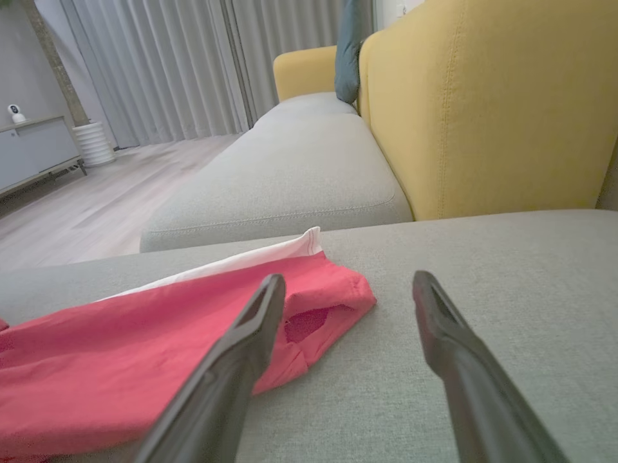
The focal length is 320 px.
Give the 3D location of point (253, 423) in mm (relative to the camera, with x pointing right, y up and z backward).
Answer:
(-35, -121, -195)

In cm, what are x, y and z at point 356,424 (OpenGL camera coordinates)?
(2.8, -11.7, -18.2)

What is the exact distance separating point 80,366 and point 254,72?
143.87 inches

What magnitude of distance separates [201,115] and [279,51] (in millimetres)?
1071

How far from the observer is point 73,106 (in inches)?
119.83

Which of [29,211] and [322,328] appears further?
[29,211]

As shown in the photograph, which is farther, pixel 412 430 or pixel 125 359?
pixel 125 359

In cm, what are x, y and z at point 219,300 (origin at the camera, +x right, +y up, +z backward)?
(-7.7, -6.0, -27.9)

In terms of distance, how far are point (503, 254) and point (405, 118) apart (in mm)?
432

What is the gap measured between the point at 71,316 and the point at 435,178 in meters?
0.504

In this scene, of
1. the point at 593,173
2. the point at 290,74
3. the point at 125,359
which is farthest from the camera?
the point at 290,74

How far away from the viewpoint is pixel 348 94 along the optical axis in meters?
1.755

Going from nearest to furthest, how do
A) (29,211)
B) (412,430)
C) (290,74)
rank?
1. (412,430)
2. (29,211)
3. (290,74)

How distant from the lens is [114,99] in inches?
143.70

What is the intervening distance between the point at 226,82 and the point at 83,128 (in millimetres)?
1372

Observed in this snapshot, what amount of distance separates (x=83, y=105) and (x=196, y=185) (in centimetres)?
350.1

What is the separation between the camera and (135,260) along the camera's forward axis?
0.460 m

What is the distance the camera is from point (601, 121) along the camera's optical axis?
0.431m

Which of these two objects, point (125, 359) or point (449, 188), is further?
point (449, 188)

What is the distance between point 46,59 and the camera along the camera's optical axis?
3.059 m

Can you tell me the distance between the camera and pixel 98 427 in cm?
17.6

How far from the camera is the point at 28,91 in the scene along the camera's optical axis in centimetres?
285.3

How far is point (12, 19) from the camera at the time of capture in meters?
2.772
